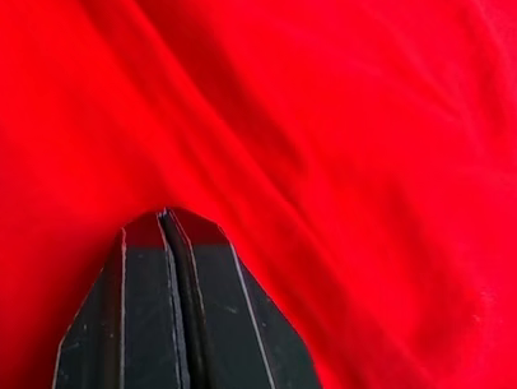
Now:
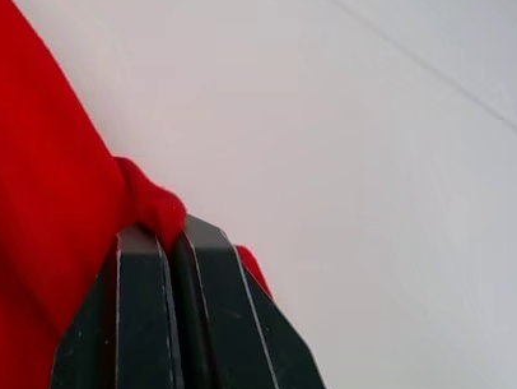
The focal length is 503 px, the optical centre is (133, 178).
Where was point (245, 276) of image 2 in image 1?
on the gripper
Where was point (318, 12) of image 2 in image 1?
out of view
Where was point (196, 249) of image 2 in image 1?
on the gripper
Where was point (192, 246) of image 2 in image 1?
on the gripper
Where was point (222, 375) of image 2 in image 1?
on the gripper
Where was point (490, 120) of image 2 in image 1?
out of view
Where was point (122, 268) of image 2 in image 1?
on the gripper
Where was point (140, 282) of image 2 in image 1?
on the gripper
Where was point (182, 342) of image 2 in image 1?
on the gripper
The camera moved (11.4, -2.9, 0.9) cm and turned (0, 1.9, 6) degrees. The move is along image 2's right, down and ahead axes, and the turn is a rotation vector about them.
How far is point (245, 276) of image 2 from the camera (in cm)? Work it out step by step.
In image 1: it moves with the camera, so can't triangulate
Depth ≈ 7.0 cm
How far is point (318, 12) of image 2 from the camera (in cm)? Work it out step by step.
In image 1: out of view, so can't triangulate
Depth ≈ 21.3 cm
